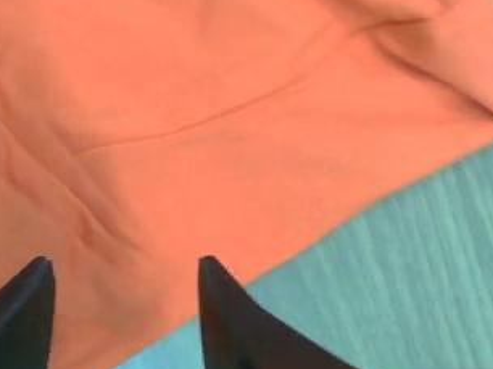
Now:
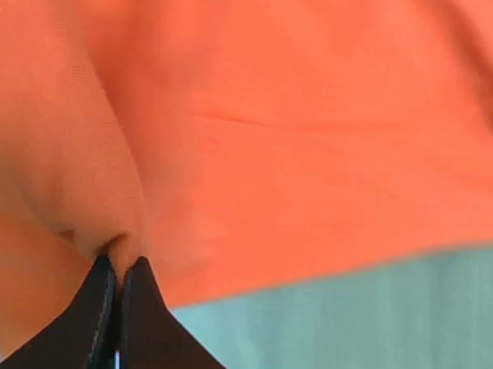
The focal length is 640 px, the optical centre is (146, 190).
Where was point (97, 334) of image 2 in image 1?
on the gripper
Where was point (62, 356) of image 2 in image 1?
on the gripper
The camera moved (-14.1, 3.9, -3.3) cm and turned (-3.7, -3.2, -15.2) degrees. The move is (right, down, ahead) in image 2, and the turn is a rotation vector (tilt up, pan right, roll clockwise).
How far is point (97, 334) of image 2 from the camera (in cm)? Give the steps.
In image 1: it moves with the camera, so can't triangulate
Depth ≈ 9.8 cm
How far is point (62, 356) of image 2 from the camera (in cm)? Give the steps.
In image 1: it moves with the camera, so can't triangulate
Depth ≈ 8.8 cm
